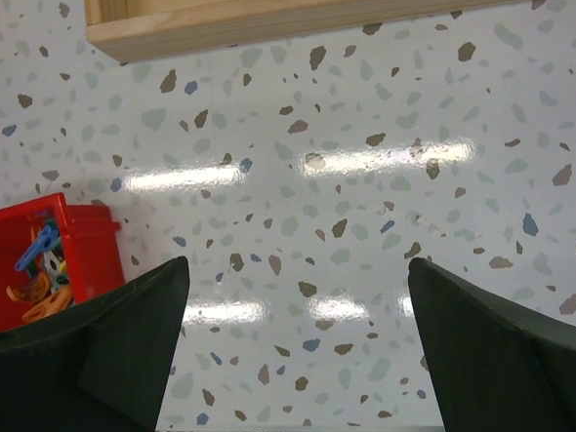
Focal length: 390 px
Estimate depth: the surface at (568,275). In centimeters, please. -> ~34.3 centimetres
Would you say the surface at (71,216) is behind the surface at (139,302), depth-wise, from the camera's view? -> yes
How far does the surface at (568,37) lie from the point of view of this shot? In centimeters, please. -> ~34.0 centimetres
